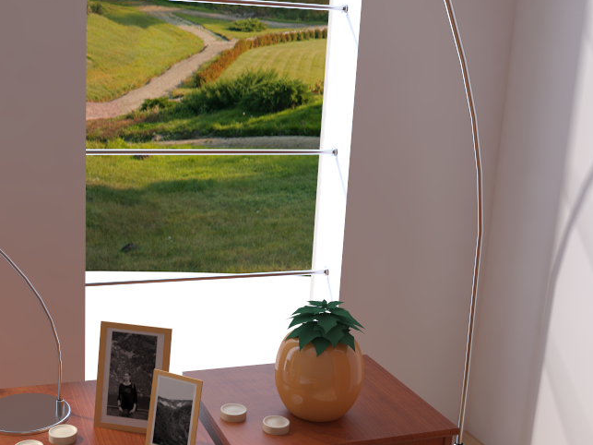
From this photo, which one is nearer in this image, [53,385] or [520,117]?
[53,385]

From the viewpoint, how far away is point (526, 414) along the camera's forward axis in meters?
2.25

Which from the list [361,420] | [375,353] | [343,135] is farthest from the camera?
[375,353]

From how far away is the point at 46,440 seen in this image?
1.39 metres

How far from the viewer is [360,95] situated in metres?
2.12

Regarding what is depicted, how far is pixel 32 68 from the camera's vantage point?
5.87ft

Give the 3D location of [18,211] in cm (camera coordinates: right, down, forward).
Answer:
(-64, -2, 185)

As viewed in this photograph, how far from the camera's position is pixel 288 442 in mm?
1453

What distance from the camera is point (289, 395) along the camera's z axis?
151 cm

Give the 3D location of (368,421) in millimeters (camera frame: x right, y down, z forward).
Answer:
(136, 377, 1559)

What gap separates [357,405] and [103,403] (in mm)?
498

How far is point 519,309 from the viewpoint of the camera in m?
2.26

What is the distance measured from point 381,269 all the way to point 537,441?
61 centimetres

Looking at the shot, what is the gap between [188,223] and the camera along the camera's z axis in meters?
4.02

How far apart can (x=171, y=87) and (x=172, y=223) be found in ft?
2.18

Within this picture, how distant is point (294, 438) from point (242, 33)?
2.70m

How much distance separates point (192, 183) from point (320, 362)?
2589mm

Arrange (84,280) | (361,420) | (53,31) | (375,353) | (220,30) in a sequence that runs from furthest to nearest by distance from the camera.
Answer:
(220,30) > (375,353) > (84,280) > (53,31) > (361,420)

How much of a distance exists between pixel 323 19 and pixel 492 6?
1744 mm

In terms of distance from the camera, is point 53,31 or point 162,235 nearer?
point 53,31

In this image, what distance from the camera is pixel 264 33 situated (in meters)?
3.86

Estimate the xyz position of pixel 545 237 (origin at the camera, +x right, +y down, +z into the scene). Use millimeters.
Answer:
(643, 39, 2158)
